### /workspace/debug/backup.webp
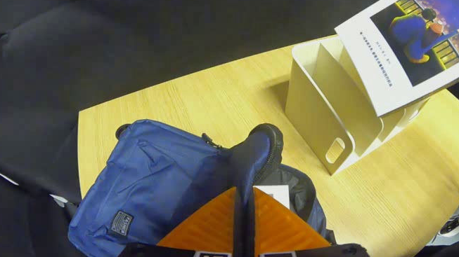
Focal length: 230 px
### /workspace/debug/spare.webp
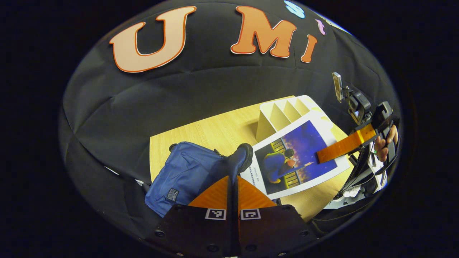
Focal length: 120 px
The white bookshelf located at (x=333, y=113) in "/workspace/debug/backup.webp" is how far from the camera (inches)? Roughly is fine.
~13 inches

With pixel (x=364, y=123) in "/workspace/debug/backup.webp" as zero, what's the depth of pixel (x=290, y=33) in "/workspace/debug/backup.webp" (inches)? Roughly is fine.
~9 inches

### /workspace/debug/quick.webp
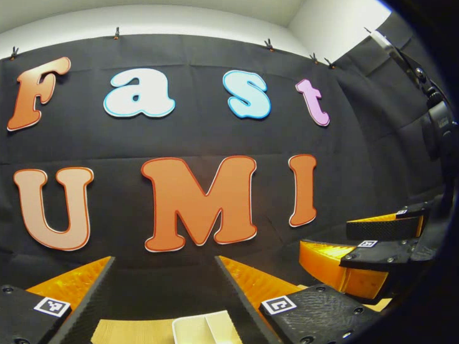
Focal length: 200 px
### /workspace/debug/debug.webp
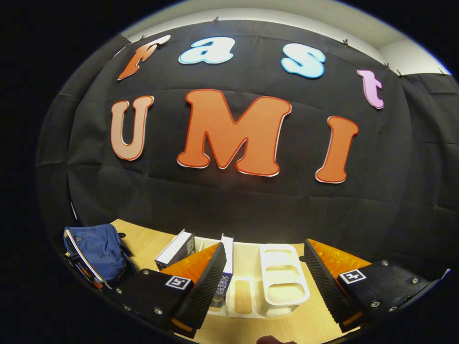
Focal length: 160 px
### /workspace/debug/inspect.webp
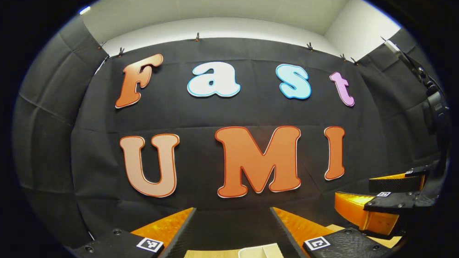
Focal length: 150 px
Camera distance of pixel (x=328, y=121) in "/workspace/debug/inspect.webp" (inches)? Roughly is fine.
~26 inches

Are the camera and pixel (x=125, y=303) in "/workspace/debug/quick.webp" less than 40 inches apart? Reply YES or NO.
YES

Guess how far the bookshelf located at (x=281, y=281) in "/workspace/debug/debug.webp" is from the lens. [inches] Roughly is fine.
~10 inches

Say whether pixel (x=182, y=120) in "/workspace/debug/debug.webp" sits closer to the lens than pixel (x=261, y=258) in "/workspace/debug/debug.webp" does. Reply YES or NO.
NO

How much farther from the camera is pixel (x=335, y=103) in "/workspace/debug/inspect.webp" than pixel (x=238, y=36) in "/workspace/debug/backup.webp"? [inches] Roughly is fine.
6 inches

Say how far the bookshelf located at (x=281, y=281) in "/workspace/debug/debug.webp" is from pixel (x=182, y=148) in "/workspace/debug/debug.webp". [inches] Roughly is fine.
~21 inches

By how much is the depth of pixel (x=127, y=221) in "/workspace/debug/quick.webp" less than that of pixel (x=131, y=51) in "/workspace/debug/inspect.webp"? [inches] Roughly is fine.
9 inches

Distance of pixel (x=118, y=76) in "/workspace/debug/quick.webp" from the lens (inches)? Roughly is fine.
~22 inches

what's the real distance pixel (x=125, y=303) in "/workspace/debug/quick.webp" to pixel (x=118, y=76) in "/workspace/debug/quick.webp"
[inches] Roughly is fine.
~37 inches

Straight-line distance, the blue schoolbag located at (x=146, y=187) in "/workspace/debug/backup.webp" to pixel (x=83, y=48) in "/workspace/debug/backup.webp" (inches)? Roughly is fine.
~14 inches

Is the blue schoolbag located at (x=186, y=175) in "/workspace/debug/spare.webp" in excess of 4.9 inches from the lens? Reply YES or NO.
YES

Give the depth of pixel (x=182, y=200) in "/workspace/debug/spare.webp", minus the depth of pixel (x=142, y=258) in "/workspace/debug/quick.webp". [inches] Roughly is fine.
-10 inches

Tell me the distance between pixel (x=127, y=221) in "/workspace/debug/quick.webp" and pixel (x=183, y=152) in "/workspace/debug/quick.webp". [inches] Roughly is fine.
~12 inches

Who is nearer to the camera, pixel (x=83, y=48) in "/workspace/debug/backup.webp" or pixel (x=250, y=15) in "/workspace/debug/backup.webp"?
pixel (x=83, y=48) in "/workspace/debug/backup.webp"

